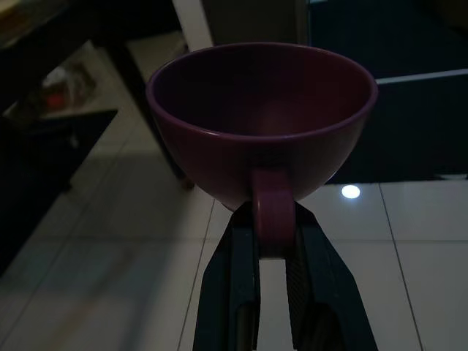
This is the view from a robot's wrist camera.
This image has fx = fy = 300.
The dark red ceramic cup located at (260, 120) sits 176 mm from the camera.
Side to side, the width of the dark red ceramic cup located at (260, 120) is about 85 mm.
